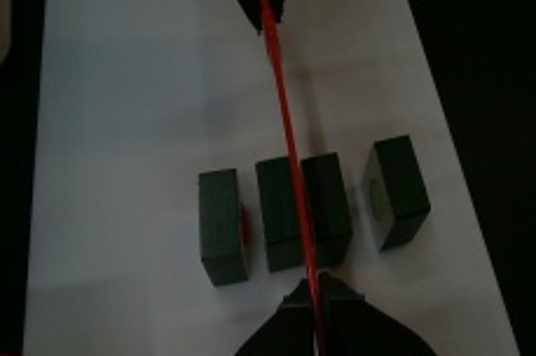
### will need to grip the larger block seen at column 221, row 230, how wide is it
0.020 metres

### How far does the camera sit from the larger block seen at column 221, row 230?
0.172 metres

